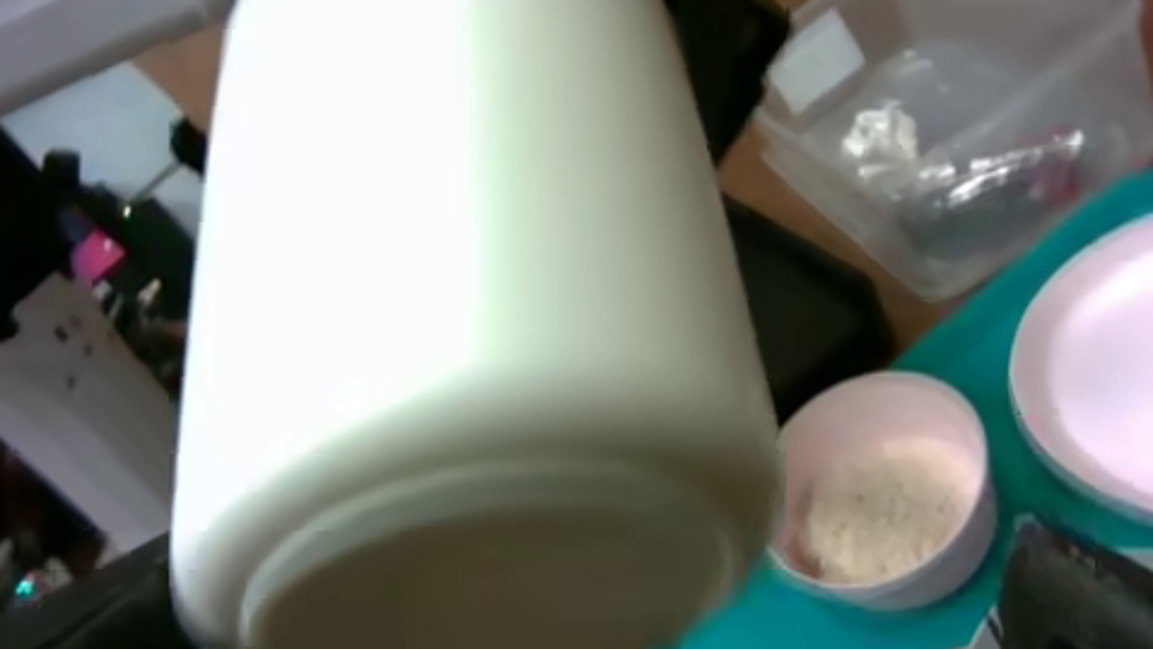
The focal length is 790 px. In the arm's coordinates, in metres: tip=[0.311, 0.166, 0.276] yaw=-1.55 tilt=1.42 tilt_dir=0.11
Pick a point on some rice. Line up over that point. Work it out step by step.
Rice: pixel (891, 498)
Going straight down, the gripper lands at: (623, 554)
Offset right in the picture ≈ -0.013 m, ignoring height (the point only appears right of the landing spot because of the viewpoint)
Offset up in the picture ≈ 0.201 m
Picture right, in the arm's axes = (cos(yaw), sin(yaw)) = (cos(-1.55), sin(-1.55)) = (0.021, -1.000)
Picture up, in the arm's axes = (-sin(yaw), cos(yaw)) = (1.000, 0.021)
Move = offset right × picture right + offset up × picture up = -0.013 × (0.021, -1.000) + 0.201 × (1.000, 0.021) = (0.201, 0.017) m
Goal = tip + move = (0.311, 0.166) + (0.201, 0.017) = (0.512, 0.183) m
Distance to move = √(0.201² + 0.017²) = 0.202 m
Lined up before the move (within 0.02 m)? 0.202 ≥ 0.02, so no
